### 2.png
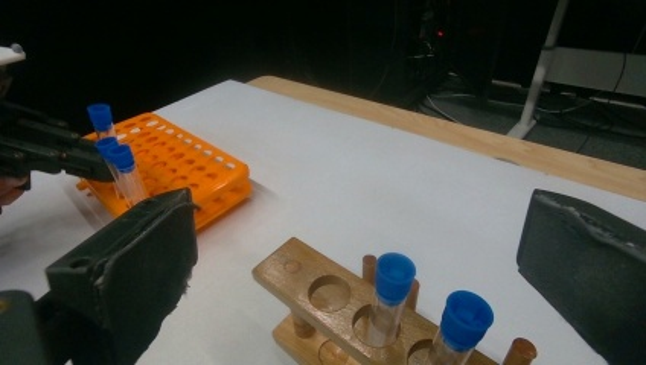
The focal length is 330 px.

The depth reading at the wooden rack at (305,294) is 17.5 cm.
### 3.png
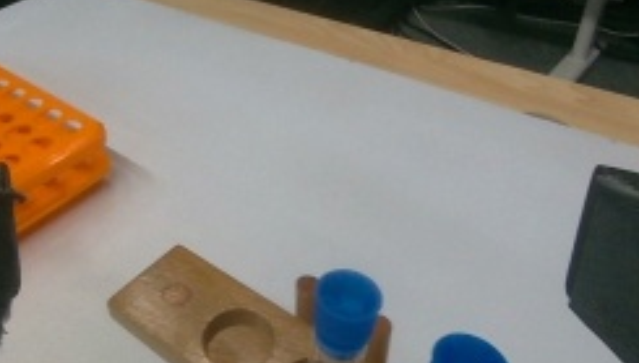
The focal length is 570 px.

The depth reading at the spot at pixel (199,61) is 49.4 cm.
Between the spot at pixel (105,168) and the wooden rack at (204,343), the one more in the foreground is the wooden rack at (204,343).
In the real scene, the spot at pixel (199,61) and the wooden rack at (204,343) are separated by 35.9 cm, point to point.
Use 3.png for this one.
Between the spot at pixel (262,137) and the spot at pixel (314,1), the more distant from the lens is the spot at pixel (314,1).
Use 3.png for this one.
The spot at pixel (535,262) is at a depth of 32.0 cm.
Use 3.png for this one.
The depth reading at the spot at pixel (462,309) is 29.6 cm.
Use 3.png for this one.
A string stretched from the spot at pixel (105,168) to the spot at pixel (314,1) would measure 144.8 cm.
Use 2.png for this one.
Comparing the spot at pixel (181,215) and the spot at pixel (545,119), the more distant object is the spot at pixel (545,119).
